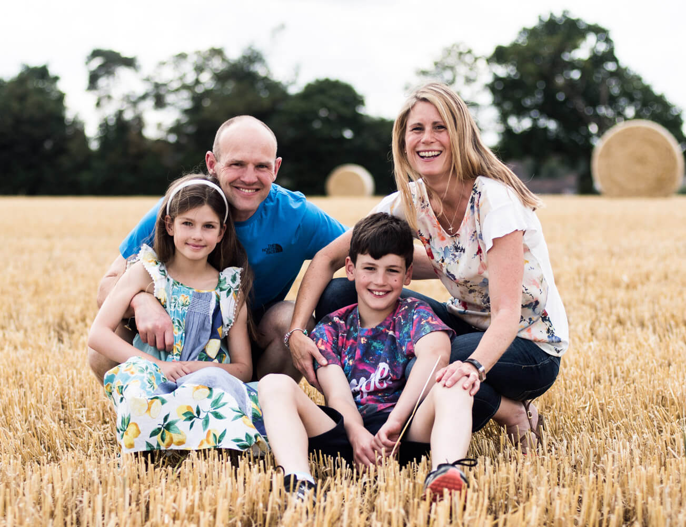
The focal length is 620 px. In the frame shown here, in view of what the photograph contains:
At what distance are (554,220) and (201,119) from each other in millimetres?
34179

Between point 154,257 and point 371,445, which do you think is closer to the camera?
point 371,445

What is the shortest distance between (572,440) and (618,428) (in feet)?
0.93

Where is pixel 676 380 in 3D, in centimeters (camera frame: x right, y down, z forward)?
(169, 59, 316)

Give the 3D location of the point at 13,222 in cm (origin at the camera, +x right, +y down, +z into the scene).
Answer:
(-726, -90, 1375)

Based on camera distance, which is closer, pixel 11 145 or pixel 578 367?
pixel 578 367

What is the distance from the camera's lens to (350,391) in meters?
2.71

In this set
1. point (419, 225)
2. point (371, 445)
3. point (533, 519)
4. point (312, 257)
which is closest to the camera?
point (533, 519)

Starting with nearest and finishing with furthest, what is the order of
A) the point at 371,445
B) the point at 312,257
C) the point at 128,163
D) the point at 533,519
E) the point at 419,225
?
the point at 533,519
the point at 371,445
the point at 419,225
the point at 312,257
the point at 128,163

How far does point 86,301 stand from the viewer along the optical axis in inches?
216

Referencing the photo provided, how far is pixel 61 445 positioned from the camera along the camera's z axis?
271 cm

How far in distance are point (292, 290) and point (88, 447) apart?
3.53 metres

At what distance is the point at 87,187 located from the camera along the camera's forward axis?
42.1m

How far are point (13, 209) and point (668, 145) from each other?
21.6 metres

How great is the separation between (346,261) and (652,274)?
14.2 ft

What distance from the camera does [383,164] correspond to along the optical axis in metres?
43.3

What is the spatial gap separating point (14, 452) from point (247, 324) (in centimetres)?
117

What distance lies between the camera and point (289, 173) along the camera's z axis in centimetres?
4278

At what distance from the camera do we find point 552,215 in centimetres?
1477

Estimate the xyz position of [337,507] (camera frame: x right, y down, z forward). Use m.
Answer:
(-0.02, 0.72, 1.86)

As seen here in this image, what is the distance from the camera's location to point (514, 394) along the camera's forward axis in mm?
2736

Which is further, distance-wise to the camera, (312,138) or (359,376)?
(312,138)

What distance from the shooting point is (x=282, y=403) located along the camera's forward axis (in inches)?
93.5
